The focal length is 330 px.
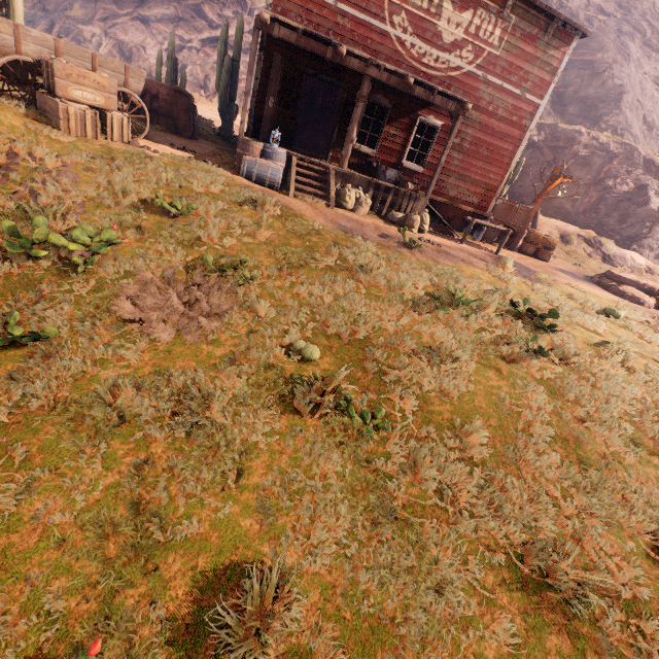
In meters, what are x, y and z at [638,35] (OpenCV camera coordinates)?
(33.16, -31.51, 35.31)

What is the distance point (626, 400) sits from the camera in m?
4.97

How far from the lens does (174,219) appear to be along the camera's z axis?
5758mm

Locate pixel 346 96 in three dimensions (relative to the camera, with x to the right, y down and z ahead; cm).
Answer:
(56, -763, 1078)

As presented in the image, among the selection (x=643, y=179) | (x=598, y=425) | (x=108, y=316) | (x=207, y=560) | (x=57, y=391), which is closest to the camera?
(x=207, y=560)

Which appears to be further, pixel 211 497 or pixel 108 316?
pixel 108 316

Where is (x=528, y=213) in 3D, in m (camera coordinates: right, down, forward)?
(8.68, -5.05, 14.36)

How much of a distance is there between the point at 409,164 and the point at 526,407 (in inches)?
415

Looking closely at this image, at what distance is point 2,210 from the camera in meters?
4.89

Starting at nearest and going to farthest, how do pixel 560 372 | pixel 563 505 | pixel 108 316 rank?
pixel 563 505 → pixel 108 316 → pixel 560 372

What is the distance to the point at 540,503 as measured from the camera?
3.41 meters

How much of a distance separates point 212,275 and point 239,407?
223cm

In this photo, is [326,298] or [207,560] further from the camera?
[326,298]

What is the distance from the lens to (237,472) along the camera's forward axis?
304 cm

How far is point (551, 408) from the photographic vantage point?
4.48 m

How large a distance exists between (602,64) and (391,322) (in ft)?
148

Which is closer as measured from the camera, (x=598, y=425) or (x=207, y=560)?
(x=207, y=560)

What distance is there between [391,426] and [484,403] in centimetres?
149

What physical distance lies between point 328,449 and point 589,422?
373 centimetres

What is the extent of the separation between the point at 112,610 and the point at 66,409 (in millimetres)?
1717

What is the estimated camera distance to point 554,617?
2785mm

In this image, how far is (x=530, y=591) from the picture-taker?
2.88 meters

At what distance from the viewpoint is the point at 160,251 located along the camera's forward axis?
5.12m
